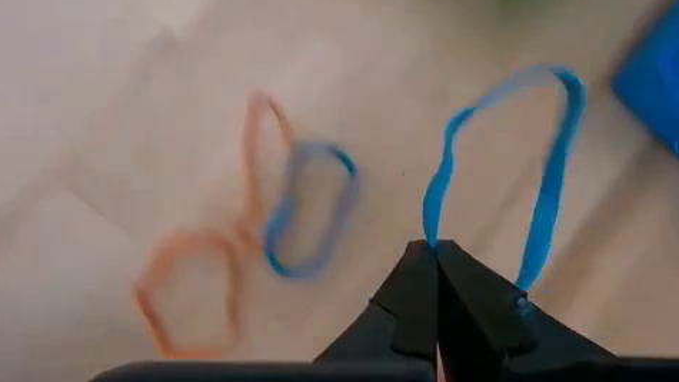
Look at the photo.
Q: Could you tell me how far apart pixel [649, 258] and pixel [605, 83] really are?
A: 0.110 m.
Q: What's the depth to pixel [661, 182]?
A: 0.262 m.
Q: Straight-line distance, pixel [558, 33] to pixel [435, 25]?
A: 0.073 m.
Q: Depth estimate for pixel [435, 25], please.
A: 0.244 m.
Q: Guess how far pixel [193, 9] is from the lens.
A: 0.233 m.
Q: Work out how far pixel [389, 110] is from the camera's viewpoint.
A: 0.245 m.
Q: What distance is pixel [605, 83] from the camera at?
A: 0.255 m.
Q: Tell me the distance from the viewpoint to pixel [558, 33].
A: 0.250 m.
